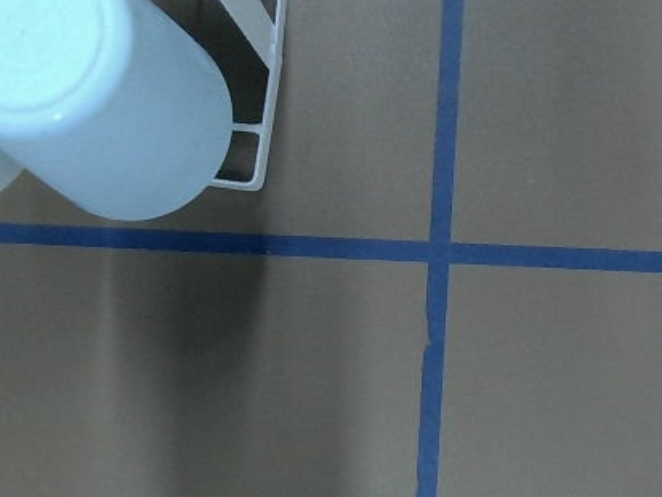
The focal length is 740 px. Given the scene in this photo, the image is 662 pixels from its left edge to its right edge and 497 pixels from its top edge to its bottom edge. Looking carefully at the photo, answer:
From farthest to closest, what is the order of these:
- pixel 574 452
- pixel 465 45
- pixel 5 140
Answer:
pixel 465 45
pixel 574 452
pixel 5 140

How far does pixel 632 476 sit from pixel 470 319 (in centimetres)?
10.3

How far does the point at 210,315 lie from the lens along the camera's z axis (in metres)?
0.358

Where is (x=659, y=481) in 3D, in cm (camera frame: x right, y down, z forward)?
(15.0, 10.7, 32.4)

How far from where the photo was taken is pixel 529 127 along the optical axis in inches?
13.55

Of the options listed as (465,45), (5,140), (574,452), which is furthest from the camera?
(465,45)

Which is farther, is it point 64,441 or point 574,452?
point 64,441

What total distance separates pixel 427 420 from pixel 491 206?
105mm

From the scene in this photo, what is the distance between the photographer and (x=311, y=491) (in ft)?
1.131

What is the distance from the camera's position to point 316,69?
1.178 feet

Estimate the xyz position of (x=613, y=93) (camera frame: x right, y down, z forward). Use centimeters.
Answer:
(13.1, -7.2, 34.0)

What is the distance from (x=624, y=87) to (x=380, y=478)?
21.5cm

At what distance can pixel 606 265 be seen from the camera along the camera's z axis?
33.4cm

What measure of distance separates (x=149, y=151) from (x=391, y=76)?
15.2 centimetres

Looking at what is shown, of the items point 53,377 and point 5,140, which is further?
point 53,377

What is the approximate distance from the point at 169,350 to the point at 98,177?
14.1 cm

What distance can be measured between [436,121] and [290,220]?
0.273 feet

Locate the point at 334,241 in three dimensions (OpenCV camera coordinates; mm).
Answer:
(2, -3, 352)

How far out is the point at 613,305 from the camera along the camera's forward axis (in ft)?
1.092

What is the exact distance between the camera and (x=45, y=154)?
219 mm

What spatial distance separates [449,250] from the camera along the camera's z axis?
345 mm

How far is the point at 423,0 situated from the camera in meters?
0.355
